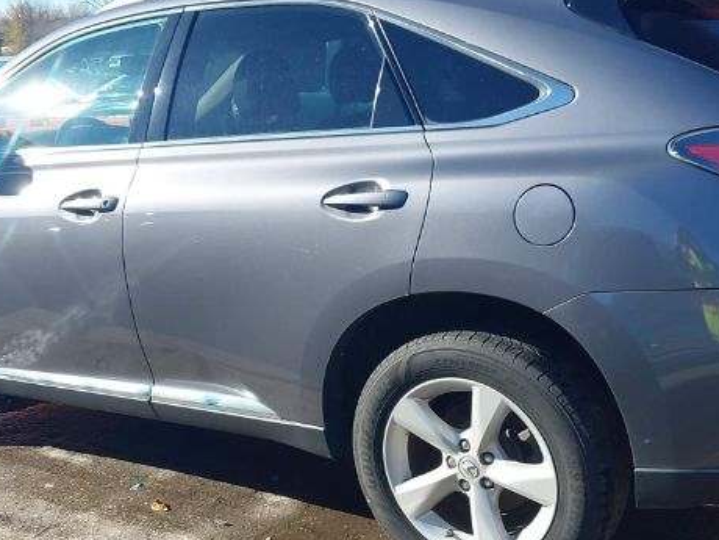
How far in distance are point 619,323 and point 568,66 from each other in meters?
0.74

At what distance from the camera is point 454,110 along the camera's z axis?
3137mm

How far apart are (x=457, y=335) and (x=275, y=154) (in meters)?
0.85

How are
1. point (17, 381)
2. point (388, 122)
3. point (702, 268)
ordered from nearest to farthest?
point (702, 268), point (388, 122), point (17, 381)

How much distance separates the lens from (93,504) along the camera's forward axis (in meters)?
4.00

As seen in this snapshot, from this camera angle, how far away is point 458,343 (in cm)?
305

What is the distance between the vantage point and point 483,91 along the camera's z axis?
10.2ft

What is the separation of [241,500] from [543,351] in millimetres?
1540

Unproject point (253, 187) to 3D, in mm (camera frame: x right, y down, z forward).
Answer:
(-340, -266, 3405)

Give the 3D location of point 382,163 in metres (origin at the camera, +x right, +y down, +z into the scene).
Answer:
(0.07, -0.32, 3.16)

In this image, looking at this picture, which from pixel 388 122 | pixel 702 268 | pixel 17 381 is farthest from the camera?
pixel 17 381

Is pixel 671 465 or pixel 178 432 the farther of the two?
pixel 178 432

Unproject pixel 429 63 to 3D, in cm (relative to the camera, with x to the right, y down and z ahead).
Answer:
(21, -62, 322)

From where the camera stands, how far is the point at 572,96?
9.71 feet

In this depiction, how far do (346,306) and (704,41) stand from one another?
49.7 inches

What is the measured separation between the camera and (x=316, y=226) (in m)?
3.24

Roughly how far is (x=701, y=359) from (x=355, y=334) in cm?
103

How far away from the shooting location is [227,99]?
3635mm

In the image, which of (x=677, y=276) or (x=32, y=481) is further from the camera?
(x=32, y=481)

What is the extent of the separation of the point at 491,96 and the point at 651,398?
96 centimetres

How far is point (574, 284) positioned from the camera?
2838 millimetres

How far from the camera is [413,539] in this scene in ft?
10.8

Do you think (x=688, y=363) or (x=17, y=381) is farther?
(x=17, y=381)
